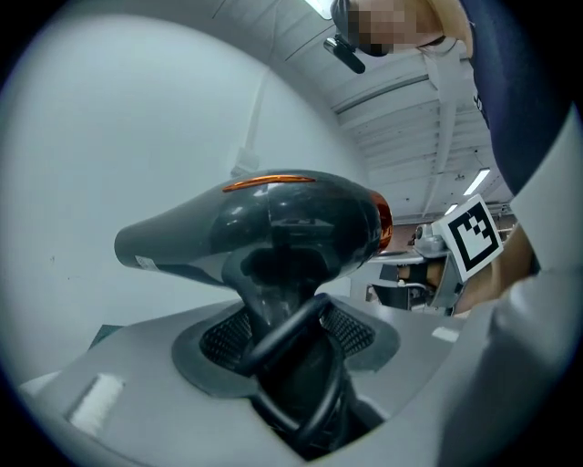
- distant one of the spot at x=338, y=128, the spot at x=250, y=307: The spot at x=338, y=128.
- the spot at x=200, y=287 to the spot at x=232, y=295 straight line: 0.108 metres.
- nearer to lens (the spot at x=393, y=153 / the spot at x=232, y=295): The spot at x=232, y=295.
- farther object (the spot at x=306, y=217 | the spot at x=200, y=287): The spot at x=200, y=287.
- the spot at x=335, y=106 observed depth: 1.145 metres.
